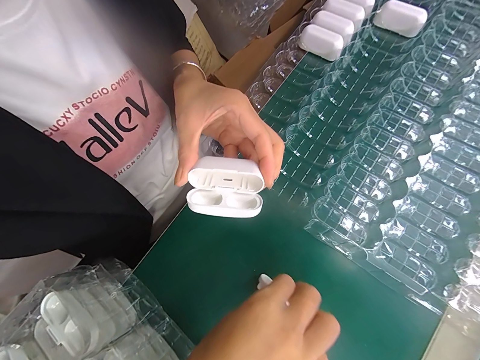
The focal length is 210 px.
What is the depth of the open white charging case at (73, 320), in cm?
19.4
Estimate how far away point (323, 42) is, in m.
0.290
